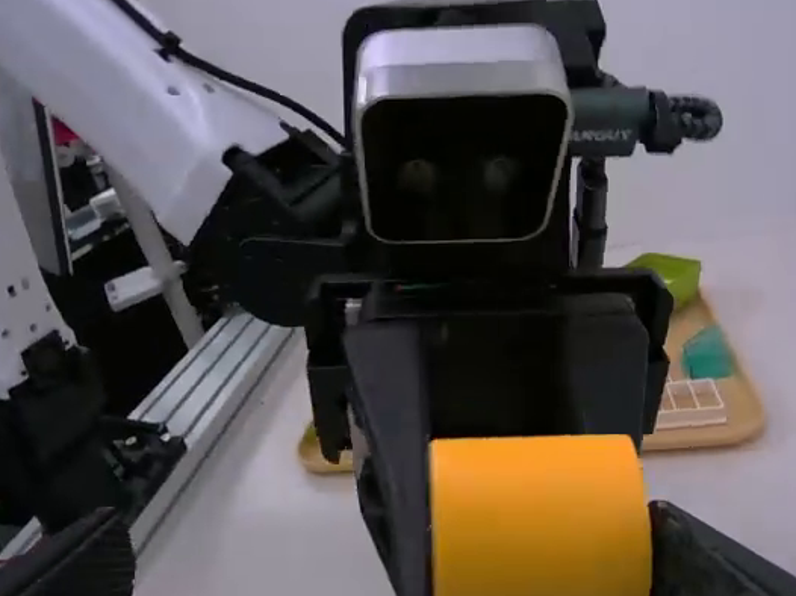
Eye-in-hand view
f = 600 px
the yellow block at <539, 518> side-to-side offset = right by 2.1 cm
